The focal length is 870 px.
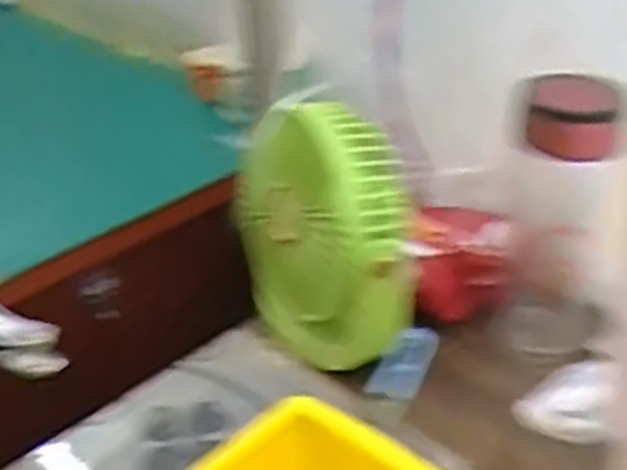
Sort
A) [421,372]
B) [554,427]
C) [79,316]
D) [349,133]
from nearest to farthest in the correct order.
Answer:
1. [554,427]
2. [349,133]
3. [421,372]
4. [79,316]

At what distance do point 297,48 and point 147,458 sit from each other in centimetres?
36.3

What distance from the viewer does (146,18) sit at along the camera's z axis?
125.8 cm

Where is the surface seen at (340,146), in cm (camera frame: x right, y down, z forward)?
(1.7, -5.5, 54.1)

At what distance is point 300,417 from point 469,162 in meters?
0.309

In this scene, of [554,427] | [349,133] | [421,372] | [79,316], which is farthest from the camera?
[79,316]

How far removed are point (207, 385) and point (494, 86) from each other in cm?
30.8

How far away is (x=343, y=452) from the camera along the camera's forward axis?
0.483m

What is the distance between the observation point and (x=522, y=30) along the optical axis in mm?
641

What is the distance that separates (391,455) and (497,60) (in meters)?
0.310

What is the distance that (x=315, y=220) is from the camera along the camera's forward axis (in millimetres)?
573

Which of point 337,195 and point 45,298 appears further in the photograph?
point 45,298

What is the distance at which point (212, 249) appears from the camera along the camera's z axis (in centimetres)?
74.5

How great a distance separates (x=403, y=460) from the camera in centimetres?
50.3

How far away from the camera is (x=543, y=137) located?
542mm

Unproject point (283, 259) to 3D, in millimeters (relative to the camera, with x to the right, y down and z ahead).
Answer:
(-21, 17, 608)

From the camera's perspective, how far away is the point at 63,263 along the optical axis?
618 mm

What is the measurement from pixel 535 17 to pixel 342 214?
0.234m

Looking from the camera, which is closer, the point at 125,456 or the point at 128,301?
the point at 125,456

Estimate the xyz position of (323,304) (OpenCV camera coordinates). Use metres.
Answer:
(0.007, 0.045, 0.564)

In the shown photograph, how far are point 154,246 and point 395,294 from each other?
0.715ft

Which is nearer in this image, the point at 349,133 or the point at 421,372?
the point at 349,133

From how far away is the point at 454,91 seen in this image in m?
0.639
